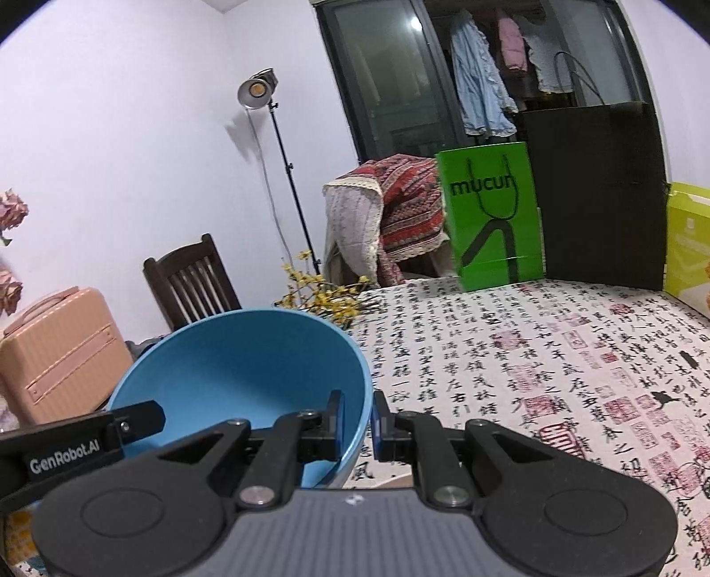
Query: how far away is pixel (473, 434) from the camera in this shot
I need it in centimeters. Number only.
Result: 8.3
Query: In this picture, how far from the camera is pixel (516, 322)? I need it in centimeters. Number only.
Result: 47.9
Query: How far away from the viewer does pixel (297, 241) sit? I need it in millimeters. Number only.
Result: 1917
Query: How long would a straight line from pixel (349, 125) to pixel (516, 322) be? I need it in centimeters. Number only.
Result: 183.2
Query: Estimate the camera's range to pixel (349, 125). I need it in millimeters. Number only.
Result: 1813
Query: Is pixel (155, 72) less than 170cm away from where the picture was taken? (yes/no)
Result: yes
